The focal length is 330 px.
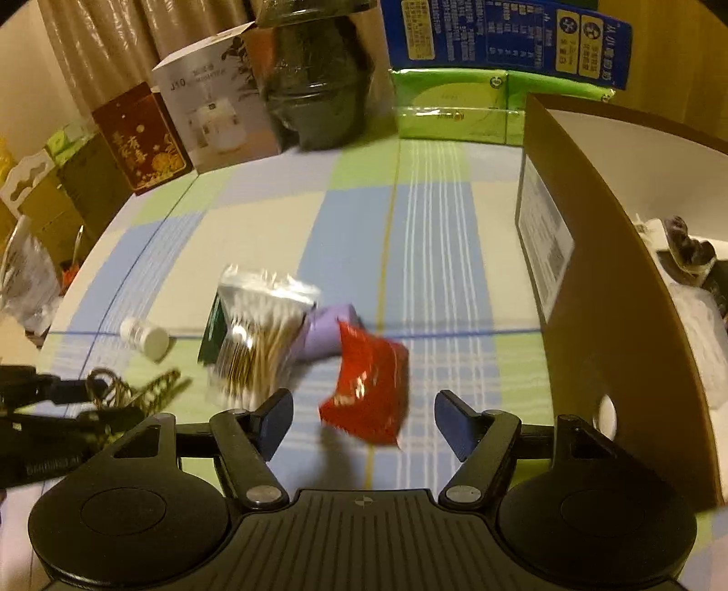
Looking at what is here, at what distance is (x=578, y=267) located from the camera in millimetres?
131

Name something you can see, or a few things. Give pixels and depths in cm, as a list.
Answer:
- red packet (371, 387): 14.4 cm
- purple pouch (326, 334): 19.8 cm
- brown cardboard box (605, 282): 10.5 cm

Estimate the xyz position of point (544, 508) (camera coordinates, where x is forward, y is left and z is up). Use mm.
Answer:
(49, -34, -36)

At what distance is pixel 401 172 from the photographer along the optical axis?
1.054 feet

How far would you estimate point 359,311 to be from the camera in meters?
0.227

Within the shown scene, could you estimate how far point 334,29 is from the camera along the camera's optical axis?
264 mm

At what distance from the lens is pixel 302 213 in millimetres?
304

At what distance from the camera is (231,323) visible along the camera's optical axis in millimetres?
190

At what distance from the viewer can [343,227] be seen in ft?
0.927

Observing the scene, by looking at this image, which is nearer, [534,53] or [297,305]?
[297,305]

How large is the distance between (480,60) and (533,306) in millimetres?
261

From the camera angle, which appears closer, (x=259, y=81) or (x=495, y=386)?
(x=495, y=386)

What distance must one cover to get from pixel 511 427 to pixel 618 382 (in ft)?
0.165

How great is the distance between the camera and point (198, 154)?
0.382 meters

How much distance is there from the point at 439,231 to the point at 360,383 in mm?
163

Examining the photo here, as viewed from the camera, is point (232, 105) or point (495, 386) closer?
point (495, 386)

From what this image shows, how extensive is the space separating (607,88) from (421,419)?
0.381 metres

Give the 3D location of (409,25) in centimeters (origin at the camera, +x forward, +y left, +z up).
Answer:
(24.7, -4.7, 29.0)
